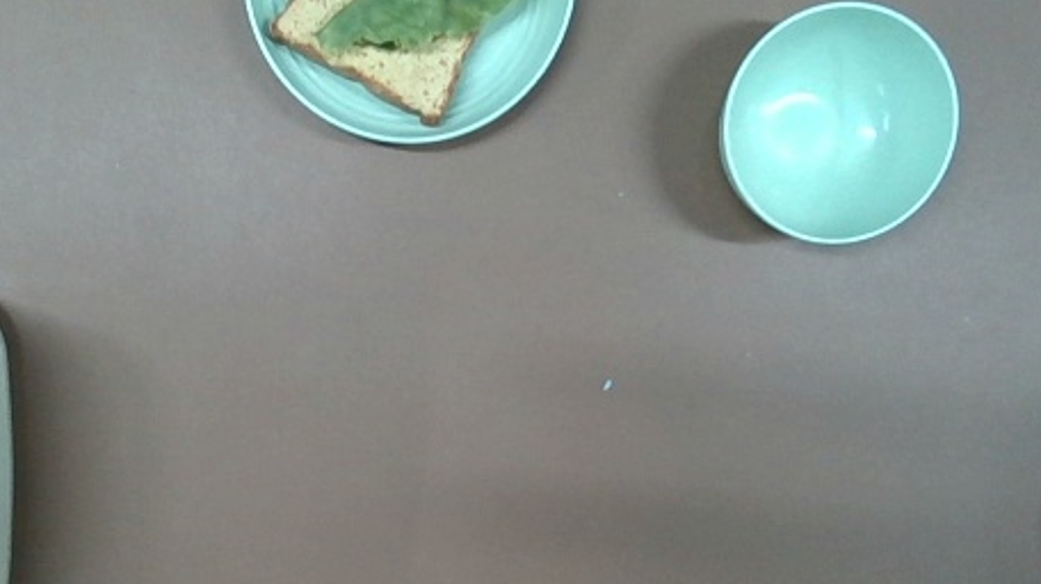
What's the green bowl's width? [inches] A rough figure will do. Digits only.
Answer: 5
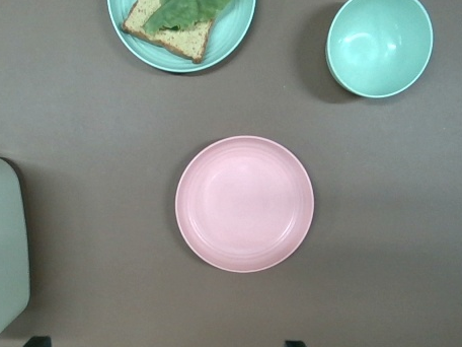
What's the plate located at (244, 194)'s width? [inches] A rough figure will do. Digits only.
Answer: 8
